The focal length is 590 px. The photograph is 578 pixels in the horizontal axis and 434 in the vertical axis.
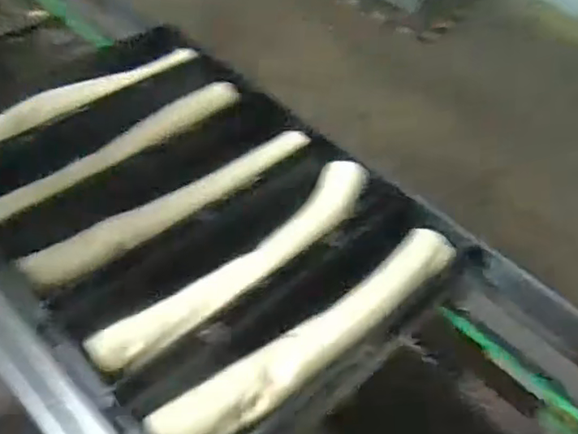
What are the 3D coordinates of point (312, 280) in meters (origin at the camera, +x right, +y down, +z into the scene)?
(0.024, 0.063, 0.586)

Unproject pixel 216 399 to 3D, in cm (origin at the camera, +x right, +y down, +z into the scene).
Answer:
(-6.3, 15.7, 51.0)

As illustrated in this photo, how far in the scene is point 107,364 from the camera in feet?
1.68

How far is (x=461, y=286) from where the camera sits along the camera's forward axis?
2.195 feet

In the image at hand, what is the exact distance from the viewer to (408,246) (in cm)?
61.2

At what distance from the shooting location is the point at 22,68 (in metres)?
1.02

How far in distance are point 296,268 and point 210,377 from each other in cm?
14.1

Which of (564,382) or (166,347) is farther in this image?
(564,382)

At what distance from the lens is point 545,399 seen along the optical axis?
662 millimetres

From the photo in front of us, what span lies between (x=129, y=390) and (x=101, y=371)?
0.03 metres

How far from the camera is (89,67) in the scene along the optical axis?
1.08 meters

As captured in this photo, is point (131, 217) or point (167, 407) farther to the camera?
point (131, 217)

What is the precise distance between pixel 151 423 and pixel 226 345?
9.9 centimetres

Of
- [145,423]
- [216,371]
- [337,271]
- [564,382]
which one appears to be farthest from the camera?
[564,382]

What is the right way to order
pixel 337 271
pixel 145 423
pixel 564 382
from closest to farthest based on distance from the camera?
pixel 145 423, pixel 337 271, pixel 564 382

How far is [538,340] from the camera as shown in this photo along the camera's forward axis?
0.65m

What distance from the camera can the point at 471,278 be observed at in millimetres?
668

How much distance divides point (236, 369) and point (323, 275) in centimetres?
12.6

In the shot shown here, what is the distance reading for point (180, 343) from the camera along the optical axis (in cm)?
54.3

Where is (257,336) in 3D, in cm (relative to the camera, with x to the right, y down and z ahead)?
(-2.9, 11.2, 55.6)

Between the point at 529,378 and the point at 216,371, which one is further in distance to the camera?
the point at 529,378

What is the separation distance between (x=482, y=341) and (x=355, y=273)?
0.20 metres
